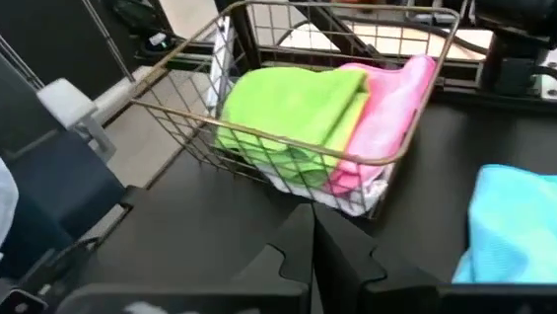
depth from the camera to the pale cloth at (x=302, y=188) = 32.3 centimetres
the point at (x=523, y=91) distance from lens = 35.9 centimetres
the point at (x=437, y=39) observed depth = 48.9 centimetres
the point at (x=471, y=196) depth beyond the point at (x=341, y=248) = 23.5 centimetres
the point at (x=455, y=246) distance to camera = 27.7 centimetres
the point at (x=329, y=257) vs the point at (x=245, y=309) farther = the point at (x=329, y=257)
